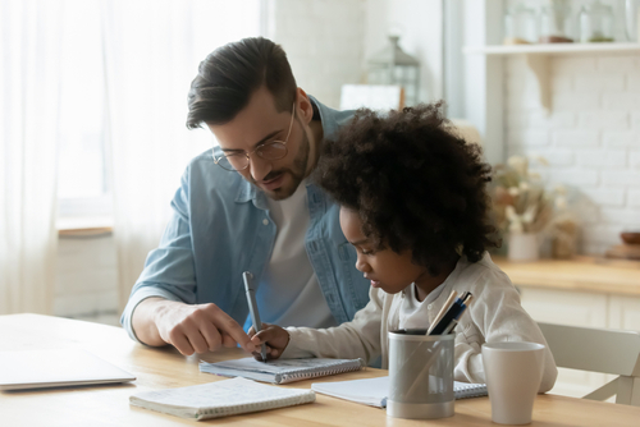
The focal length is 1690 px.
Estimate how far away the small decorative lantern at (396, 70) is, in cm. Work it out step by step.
Edge pixels: (390, 35), (416, 104)
Actual size ≈ 23.6 cm
Size in the image = √((416 - 390)² + (104 - 35)²) = 74 px
Depth = focal length · actual size / size in the image = 1690 · 23.6 / 74 = 539.0 cm
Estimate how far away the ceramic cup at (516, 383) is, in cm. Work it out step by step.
Edge pixels: (513, 341), (513, 424)
Actual size ≈ 9.6 cm
Size in the image = 424 - 341 = 83 px
Depth = focal length · actual size / size in the image = 1690 · 9.6 / 83 = 195.5 cm
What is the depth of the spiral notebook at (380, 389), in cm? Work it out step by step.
Edge pixels: (311, 386), (486, 394)
Actual size ≈ 21.7 cm
Size in the image = √((486 - 311)² + (394 - 386)²) = 175 px
Depth = focal length · actual size / size in the image = 1690 · 21.7 / 175 = 209.6 cm
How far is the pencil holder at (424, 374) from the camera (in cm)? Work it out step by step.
Edge pixels: (420, 330), (420, 418)
Actual size ≈ 10.4 cm
Size in the image = 418 - 330 = 88 px
Depth = focal length · actual size / size in the image = 1690 · 10.4 / 88 = 199.7 cm
